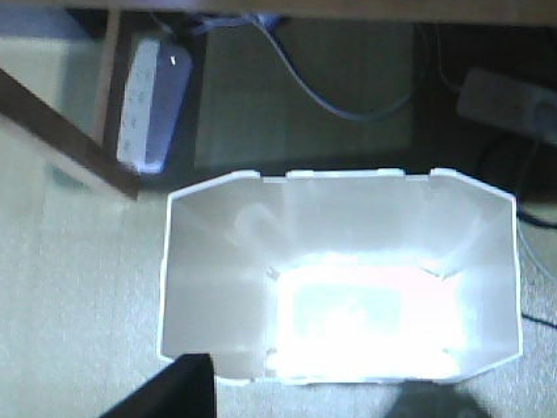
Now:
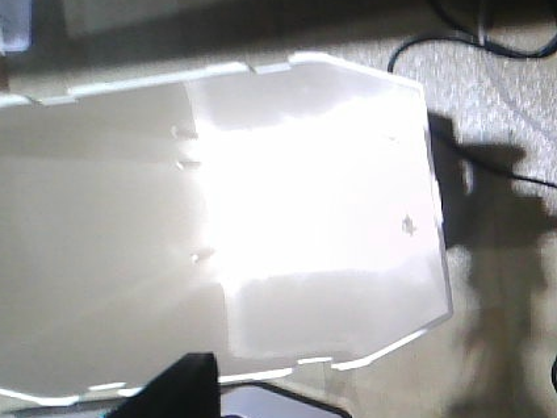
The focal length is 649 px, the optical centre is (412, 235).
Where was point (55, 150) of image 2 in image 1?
[199, 225]
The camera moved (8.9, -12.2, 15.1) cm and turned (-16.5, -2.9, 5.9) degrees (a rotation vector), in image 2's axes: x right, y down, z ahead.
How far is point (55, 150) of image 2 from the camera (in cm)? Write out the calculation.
Same point in image 1: (199, 225)
Lens distortion: small
Corrected for the turn = (199, 225) rotated by (16.5, 2.9, -5.9) degrees = (217, 55)
Parallax in x = 217 - 55 = 162 px
Pixels from centre = 217 - 412 = -195 px
Depth = (focal length × move right - pixels from centre × move ahead) / parallax = (649 × 8.9 - (-195) × 15.1) / 162 = (5776.1 - (-2944.5)) / 162 = 8720.6 / 162 = 53.8 cm
